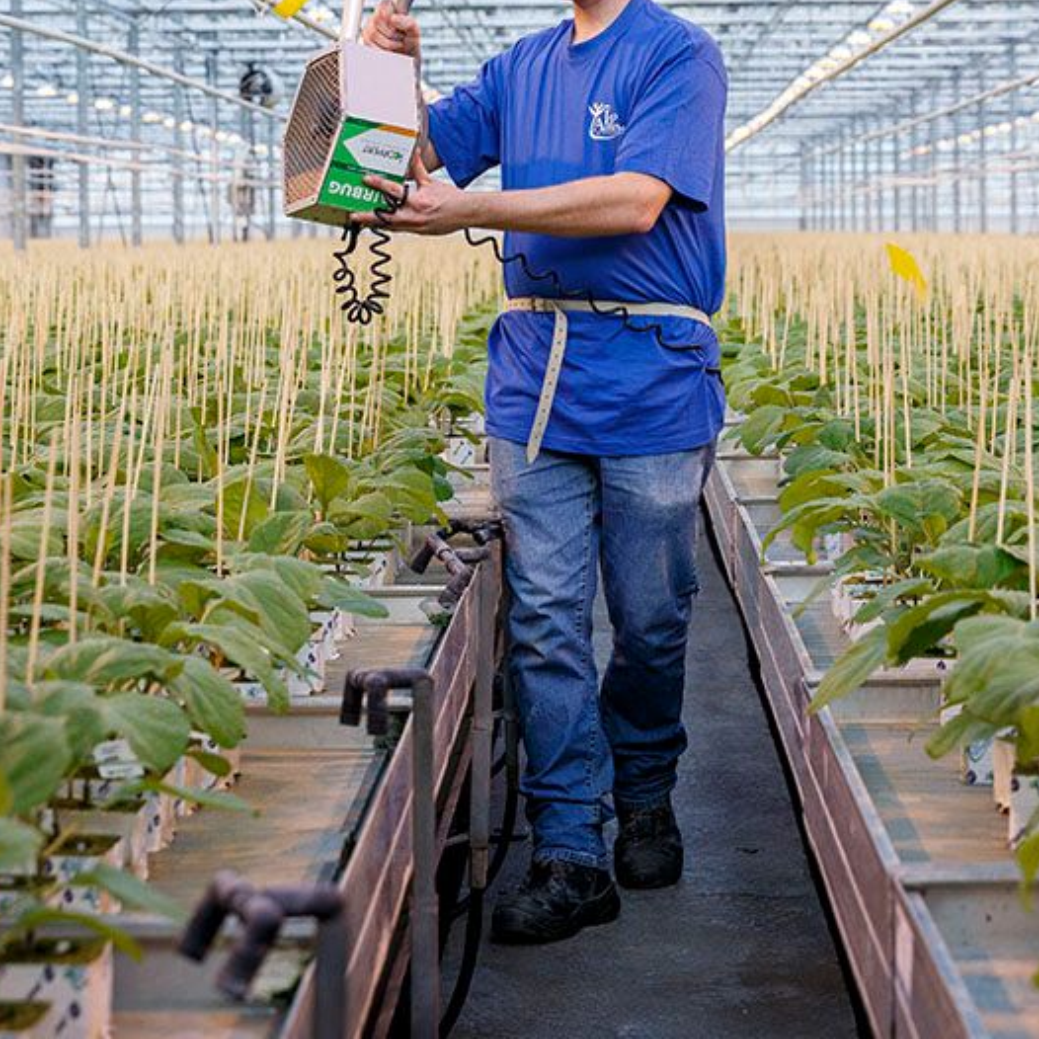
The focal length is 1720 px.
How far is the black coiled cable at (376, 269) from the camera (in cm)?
257.1
